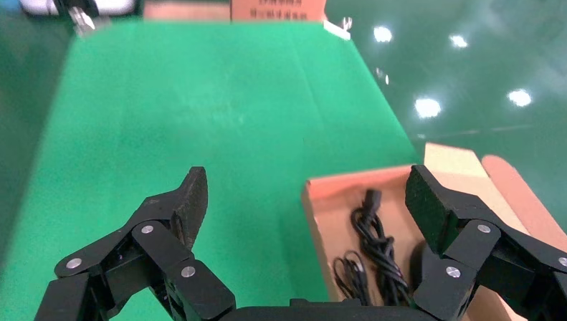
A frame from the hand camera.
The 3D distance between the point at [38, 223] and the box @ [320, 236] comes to 353 mm.
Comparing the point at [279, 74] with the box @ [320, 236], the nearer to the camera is the box @ [320, 236].
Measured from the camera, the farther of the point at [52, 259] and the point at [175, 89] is the point at [175, 89].
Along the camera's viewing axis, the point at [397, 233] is 442 mm out.
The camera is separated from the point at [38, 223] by 390 mm.
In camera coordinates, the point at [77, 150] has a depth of 463 mm.
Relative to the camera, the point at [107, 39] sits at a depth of 630 mm.
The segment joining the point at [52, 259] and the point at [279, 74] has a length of 475 mm.
